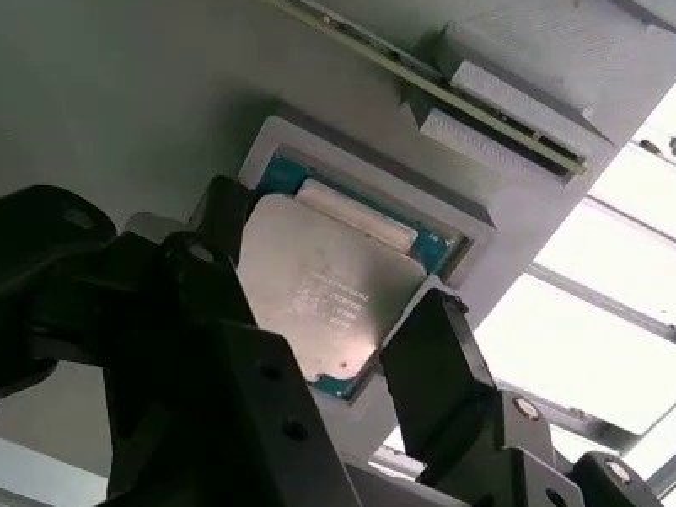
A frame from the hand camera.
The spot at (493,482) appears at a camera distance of 0.10 m.
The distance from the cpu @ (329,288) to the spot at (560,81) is 0.07 m.
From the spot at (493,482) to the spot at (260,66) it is 0.10 m.
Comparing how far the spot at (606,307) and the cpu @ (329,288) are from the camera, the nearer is the cpu @ (329,288).
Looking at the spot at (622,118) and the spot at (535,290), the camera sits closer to the spot at (622,118).
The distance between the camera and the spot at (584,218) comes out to 0.17 m.
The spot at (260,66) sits 0.15 m from the camera.
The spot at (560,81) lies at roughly 0.15 m from the camera.
